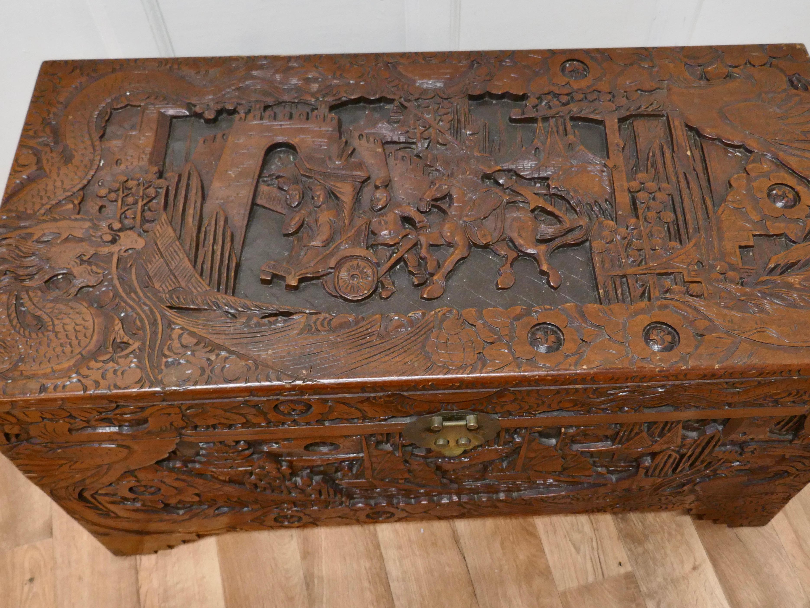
The true length of the brass lock plate at [451, 432], not its pixel size, is 8.8 cm.
The brass lock plate at [451, 432] is at a depth of 100.0 cm.
